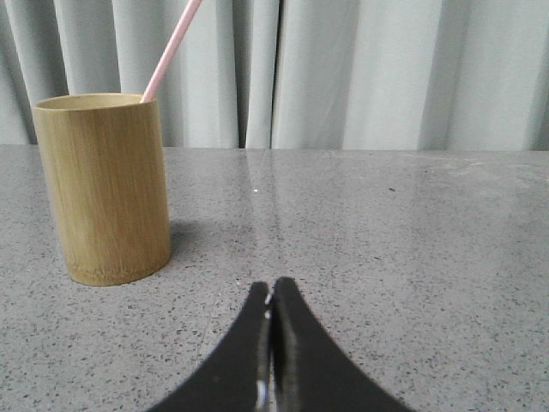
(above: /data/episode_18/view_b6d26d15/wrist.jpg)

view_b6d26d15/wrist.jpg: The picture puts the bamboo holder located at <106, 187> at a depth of 11 inches.
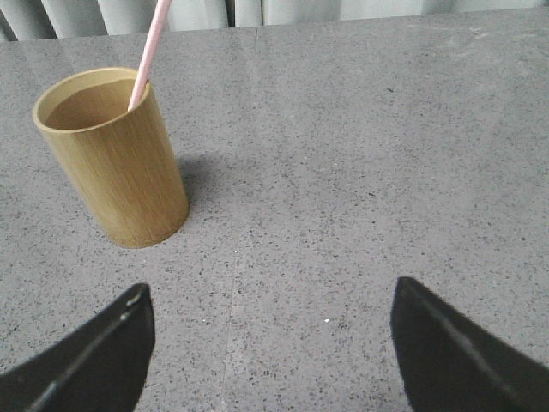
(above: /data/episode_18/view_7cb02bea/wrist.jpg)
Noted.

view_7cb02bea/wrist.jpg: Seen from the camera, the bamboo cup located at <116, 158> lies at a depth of 11 inches.
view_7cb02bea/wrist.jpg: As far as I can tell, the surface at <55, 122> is 12 inches from the camera.
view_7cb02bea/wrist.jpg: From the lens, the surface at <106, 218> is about 13 inches away.
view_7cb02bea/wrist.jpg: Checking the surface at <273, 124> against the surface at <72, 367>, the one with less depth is the surface at <72, 367>.
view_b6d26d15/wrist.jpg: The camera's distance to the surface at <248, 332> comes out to 3 inches.
